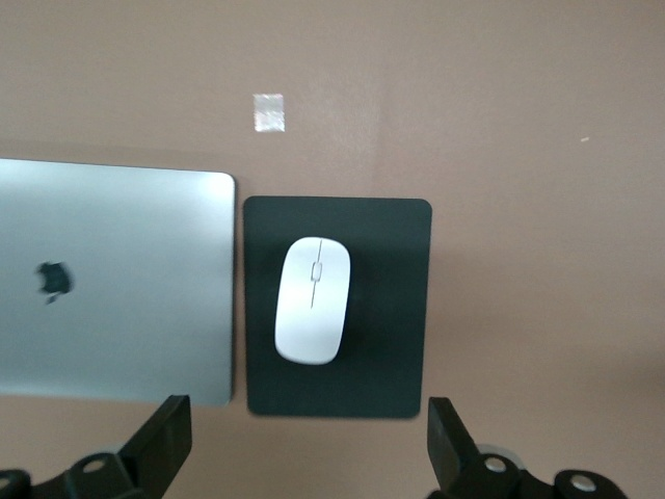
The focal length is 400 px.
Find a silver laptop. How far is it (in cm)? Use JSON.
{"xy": [116, 254], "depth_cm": 34.5}
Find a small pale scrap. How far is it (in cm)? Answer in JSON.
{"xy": [268, 104], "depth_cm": 33.4}
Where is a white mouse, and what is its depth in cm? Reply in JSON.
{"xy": [313, 296], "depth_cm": 35.1}
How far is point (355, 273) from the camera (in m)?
0.358
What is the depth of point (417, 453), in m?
0.388
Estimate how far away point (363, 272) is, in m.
0.358
